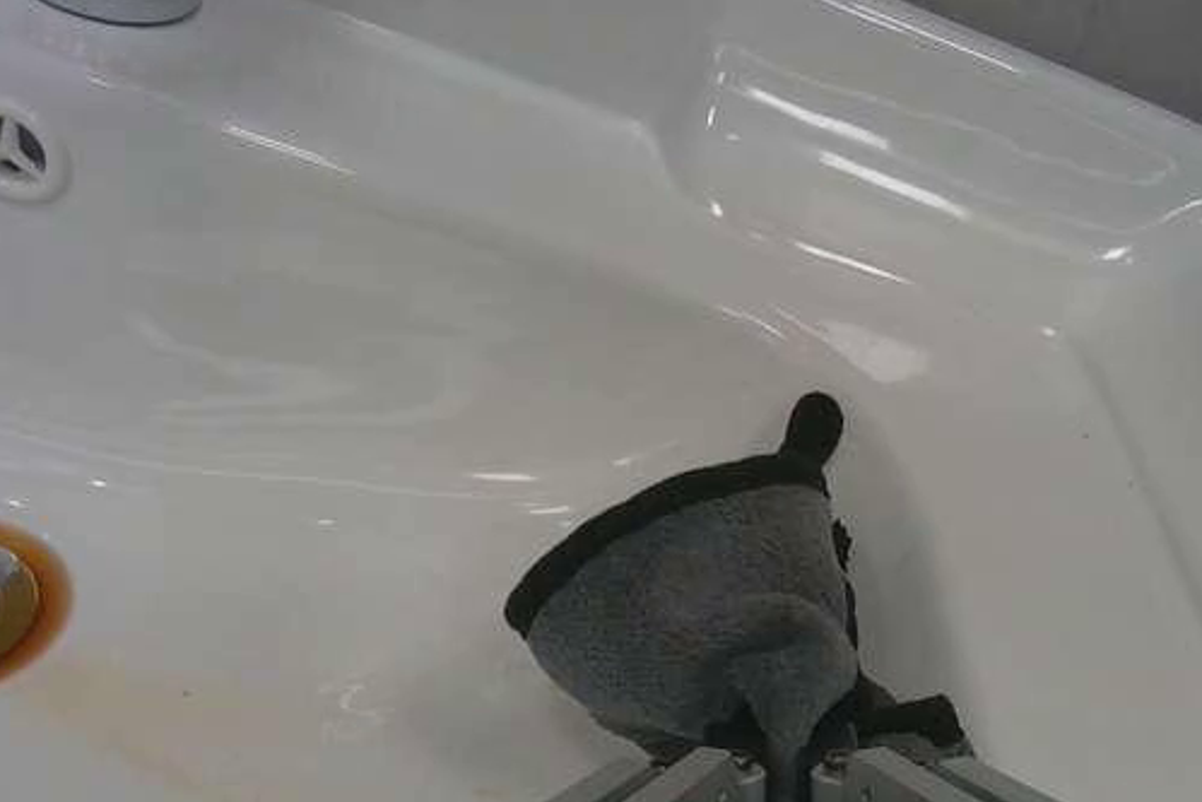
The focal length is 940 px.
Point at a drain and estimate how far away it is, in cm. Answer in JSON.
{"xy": [15, 155], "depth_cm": 25.6}
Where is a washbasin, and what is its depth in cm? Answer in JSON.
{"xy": [408, 256], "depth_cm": 27.8}
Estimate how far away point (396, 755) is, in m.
0.282
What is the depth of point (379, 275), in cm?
27.9
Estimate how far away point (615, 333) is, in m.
0.289
